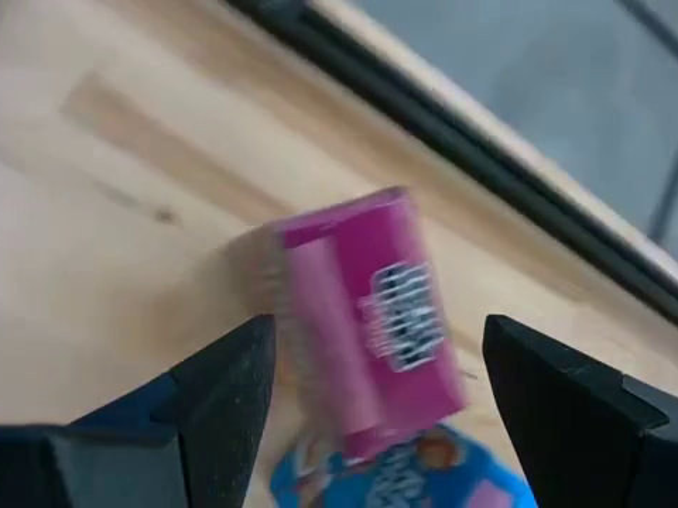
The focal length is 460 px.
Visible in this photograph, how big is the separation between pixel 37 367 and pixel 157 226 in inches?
3.34

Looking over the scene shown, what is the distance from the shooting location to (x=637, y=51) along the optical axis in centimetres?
161.6

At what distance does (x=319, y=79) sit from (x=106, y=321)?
0.172m

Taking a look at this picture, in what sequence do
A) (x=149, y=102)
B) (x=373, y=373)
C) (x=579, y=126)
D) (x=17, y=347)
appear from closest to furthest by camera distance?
1. (x=373, y=373)
2. (x=17, y=347)
3. (x=149, y=102)
4. (x=579, y=126)

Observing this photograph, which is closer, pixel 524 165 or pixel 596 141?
pixel 524 165

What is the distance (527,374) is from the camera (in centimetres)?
8.5

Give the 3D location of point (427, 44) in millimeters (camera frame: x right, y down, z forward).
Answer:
(256, -607, 1321)

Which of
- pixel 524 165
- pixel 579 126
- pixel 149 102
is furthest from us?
pixel 579 126

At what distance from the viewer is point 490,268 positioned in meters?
0.294

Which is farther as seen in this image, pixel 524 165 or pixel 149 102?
pixel 524 165

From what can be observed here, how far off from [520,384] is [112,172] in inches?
8.32

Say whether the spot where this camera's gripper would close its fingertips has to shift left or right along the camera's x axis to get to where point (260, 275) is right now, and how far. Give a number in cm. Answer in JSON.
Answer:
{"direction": "left", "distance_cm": 5.3}

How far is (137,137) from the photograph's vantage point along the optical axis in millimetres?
230

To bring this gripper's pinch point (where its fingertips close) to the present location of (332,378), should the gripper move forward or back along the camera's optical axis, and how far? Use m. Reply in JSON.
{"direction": "forward", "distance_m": 0.022}

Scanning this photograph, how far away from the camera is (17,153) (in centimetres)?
21.3

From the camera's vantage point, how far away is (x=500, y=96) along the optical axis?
140.4 centimetres

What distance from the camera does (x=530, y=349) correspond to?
85mm

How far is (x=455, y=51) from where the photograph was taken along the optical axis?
1.353m

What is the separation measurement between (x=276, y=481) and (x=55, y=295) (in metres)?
0.146

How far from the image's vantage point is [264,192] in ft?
0.818

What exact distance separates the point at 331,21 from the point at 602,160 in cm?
158.0

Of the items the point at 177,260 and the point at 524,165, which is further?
the point at 524,165

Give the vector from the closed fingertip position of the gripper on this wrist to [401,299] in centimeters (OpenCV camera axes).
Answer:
(0.7, -0.7, 2.5)

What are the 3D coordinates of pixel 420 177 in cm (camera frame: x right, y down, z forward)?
(5.0, -4.7, 28.0)

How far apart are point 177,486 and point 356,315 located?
3.15 inches

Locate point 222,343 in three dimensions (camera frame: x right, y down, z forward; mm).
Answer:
(-22, 17, 85)

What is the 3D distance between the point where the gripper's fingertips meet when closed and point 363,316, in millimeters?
23
